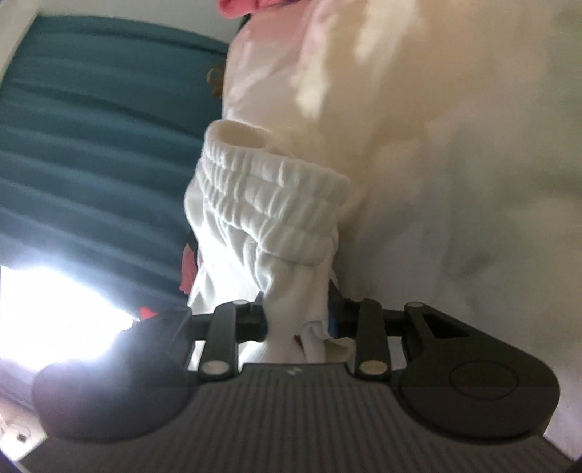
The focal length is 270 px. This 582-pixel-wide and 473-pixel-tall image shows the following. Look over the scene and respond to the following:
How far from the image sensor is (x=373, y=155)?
15.8 centimetres

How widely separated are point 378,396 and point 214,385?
35 mm

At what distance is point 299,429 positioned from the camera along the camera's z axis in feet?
0.129

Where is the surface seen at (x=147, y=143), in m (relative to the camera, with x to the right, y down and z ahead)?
(-0.828, -0.468, 1.297)

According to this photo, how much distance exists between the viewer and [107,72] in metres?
1.113

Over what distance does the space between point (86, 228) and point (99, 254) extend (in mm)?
168

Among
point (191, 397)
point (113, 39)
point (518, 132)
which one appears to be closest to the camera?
point (191, 397)

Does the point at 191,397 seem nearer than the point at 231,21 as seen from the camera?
Yes

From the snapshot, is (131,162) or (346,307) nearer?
(346,307)

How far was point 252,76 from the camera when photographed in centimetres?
38.7

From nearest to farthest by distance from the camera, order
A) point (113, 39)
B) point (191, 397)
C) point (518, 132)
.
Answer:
point (191, 397), point (518, 132), point (113, 39)

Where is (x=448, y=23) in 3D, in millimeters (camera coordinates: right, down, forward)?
(88, -117, 103)

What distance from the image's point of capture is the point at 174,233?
1430mm

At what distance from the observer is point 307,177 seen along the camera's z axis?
10.4 cm

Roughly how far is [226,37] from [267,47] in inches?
52.67

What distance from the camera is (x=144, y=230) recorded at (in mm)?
1358

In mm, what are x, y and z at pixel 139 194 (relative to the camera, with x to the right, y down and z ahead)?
(-871, -186, 1322)

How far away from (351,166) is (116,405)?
0.176m

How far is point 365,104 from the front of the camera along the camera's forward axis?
6.57 inches

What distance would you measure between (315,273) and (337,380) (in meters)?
0.058

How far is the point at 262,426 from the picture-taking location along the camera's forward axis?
40 millimetres

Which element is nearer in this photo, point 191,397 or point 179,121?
point 191,397

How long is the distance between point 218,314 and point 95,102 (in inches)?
67.51
